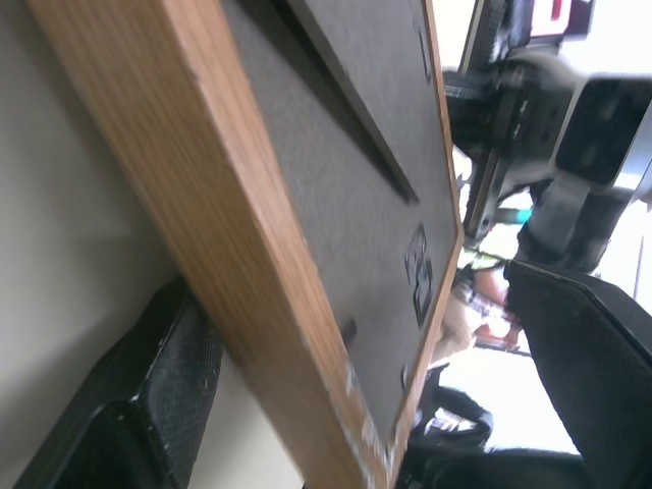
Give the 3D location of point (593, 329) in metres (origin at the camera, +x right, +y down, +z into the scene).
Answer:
(0.047, 0.015, 0.069)

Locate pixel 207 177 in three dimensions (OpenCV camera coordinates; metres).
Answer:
(-0.016, -0.009, 0.056)

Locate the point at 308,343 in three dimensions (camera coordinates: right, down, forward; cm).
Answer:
(-0.3, 1.6, 6.6)

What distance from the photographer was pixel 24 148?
0.206 ft

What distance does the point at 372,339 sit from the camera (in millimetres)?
105

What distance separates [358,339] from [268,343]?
0.104 feet

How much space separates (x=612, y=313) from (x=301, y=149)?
6.2 centimetres

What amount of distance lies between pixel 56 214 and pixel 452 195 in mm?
168

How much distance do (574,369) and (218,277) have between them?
0.220ft

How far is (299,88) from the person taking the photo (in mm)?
77

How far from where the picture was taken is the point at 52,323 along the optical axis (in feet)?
0.233

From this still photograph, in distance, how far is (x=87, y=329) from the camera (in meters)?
0.076

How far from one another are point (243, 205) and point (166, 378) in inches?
1.20

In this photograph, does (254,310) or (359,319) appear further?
(359,319)

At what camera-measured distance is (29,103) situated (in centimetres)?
6.2

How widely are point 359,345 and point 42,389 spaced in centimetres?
6.4

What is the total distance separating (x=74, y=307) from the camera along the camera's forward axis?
0.074 m

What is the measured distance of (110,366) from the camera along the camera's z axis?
6.0 centimetres

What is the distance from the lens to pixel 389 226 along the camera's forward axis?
0.409ft

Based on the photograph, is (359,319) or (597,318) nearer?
(597,318)
